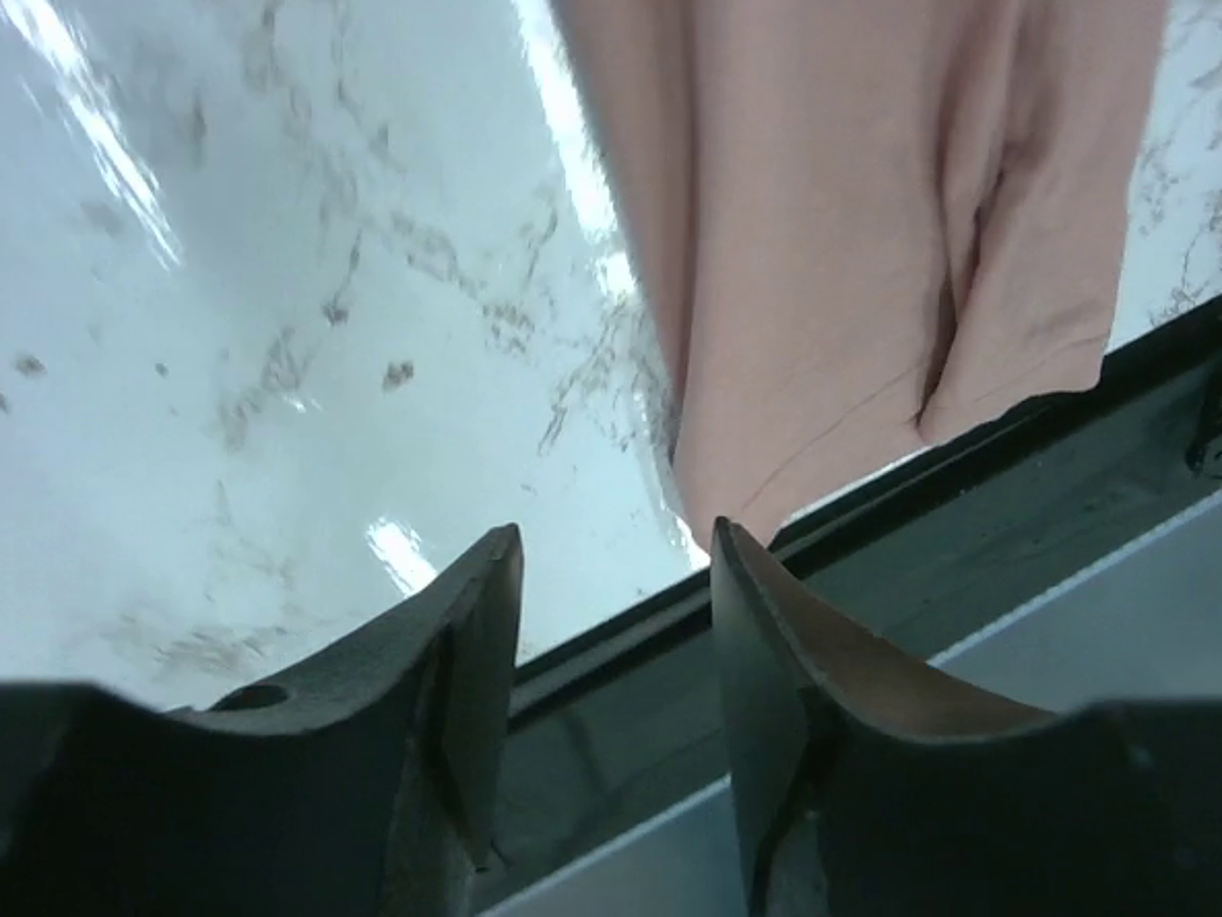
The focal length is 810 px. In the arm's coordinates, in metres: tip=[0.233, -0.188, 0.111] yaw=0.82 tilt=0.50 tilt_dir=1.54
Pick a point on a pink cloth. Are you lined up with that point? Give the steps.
Pink cloth: at (872, 139)
Spot straight below the gripper: (475, 327)
Error right in the picture ~ 0.127 m
Error up in the picture ~ 0.042 m
Picture right, in the arm's axes = (cos(yaw), sin(yaw)) = (cos(0.82), sin(0.82)) = (0.682, 0.731)
Picture up, in the arm's axes = (-sin(yaw), cos(yaw)) = (-0.731, 0.682)
Move = error right * picture right + error up * picture up = 0.127 * (0.682, 0.731) + 0.042 * (-0.731, 0.682) = (0.056, 0.121) m
Target = tip + move = (0.233, -0.188) + (0.056, 0.121) = (0.289, -0.067) m
Distance to move = sqrt(0.056**2 + 0.121**2) = 0.133 m
Lined up (within 0.02 m)? 0.133 >= 0.02, so no
